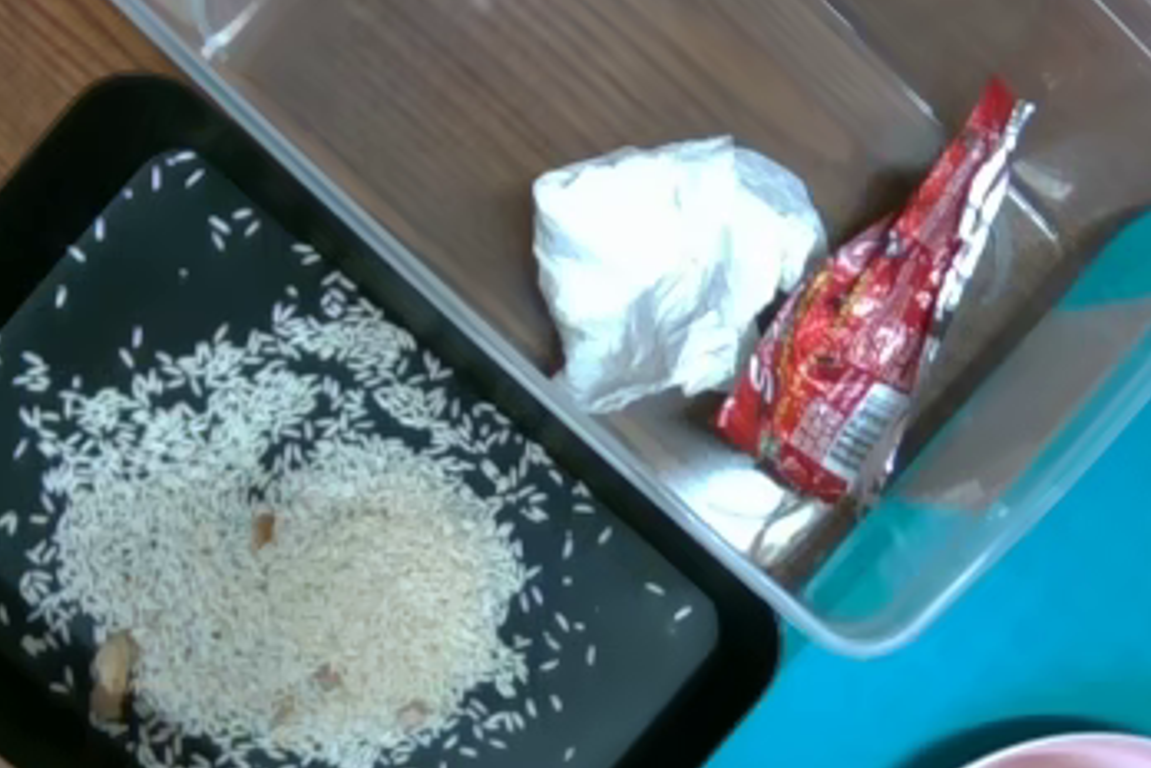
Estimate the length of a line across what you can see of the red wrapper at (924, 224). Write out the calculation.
True span: about 13.4 cm
Edges: (784, 480), (1003, 83)
Apparent span = sqrt((1003 - 784)^2 + (480 - 83)^2) = 453 px
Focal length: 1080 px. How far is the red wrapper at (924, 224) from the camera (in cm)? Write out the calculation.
Distance = focal length * true span / apparent span = 1080 * 13.4 / 453 = 31.9 cm
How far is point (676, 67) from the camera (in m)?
0.358
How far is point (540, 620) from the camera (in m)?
0.363
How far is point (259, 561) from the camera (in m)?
0.355
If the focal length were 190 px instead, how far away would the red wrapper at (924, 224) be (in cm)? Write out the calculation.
Distance = focal length * true span / apparent span = 190 * 13.4 / 453 = 5.6 cm
